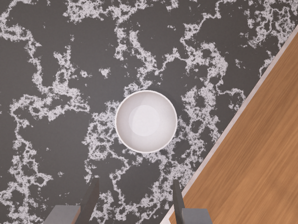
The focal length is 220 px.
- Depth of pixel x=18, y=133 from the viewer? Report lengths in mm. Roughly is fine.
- Approx. 433 mm
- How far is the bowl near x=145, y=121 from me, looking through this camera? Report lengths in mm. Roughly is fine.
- Approx. 462 mm
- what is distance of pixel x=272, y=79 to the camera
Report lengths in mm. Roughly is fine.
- Approx. 1185 mm
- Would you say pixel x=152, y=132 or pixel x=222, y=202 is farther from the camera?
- Pixel x=222, y=202
